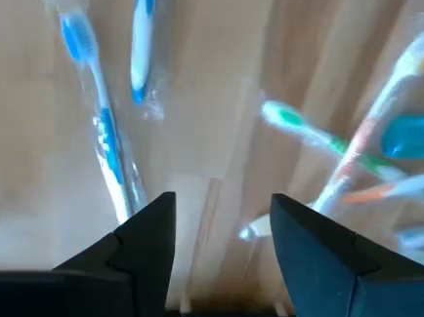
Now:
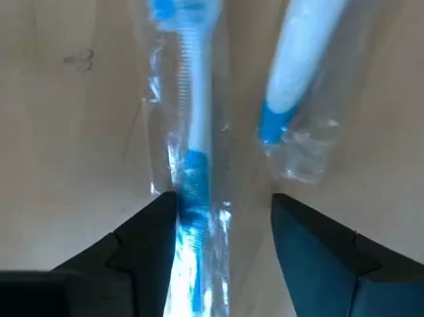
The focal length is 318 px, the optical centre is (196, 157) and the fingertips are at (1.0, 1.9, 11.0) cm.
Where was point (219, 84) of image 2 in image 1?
[106, 75]
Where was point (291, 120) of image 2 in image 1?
[145, 92]
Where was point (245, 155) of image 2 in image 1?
[129, 116]
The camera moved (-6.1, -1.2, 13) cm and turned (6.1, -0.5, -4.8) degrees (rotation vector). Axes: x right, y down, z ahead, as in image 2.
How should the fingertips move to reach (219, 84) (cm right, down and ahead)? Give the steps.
Same point in image 1: (106, 75)
Lens distortion: small
Corrected for the turn = (106, 75) rotated by (-6.1, 0.5, 4.8) degrees = (117, 103)
Parallax in x = 117 - 219 = -102 px
Pixels from centre = 117 - 196 = -79 px
Depth = (focal length * move right - pixels from centre * move ahead) / parallax = (318 * (-6.1) - (-79) * 13) / (-102) = (-1939.8 - (-1027)) / (-102) = -912.8 / (-102) = 8.9 cm
Right of the camera = (x - centre x) * depth / focal length = (219 - 196) * 8.9 / 318 = 0.6 cm
Down from the camera = (y - centre y) * depth / focal length = (84 - 157) * 8.9 / 318 = -2.0 cm
Offset = (right, down, depth) - fingertips = (0.6, -2.0, 8.9) - (1.0, 1.9, 11.0) = (-0.4, -3.9, -2.1) cm
Is that point where the fingertips would close? no
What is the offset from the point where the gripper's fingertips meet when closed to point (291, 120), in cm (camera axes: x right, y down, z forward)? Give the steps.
Same point in image 1: (145, 92)
Lens distortion: small
Corrected for the turn = (145, 92) rotated by (-6.1, 0.5, 4.8) degrees = (153, 123)
Parallax in x = 153 - 291 = -138 px
Pixels from centre = 153 - 196 = -43 px
Depth = (focal length * move right - pixels from centre * move ahead) / parallax = (318 * (-6.1) - (-43) * 13) / (-138) = (-1939.8 - (-559)) / (-138) = -1380.8 / (-138) = 10.0 cm
Right of the camera = (x - centre x) * depth / focal length = (291 - 196) * 10.0 / 318 = 3.0 cm
Down from the camera = (y - centre y) * depth / focal length = (120 - 157) * 10.0 / 318 = -1.2 cm
Offset = (right, down, depth) - fingertips = (3.0, -1.2, 10.0) - (1.0, 1.9, 11.0) = (2.0, -3.1, -1.0) cm
Is that point where the fingertips would close? no
